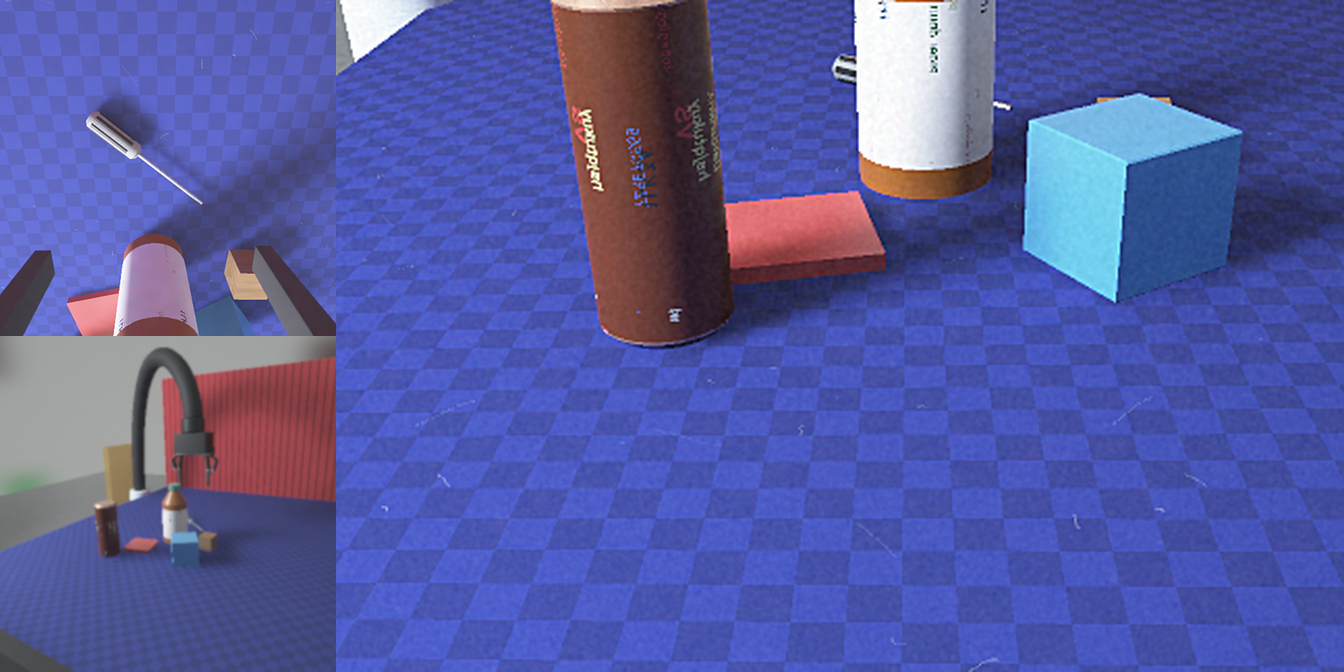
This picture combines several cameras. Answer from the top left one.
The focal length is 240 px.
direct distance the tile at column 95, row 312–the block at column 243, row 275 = 18 cm
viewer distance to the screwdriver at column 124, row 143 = 20 cm
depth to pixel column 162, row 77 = 20 cm
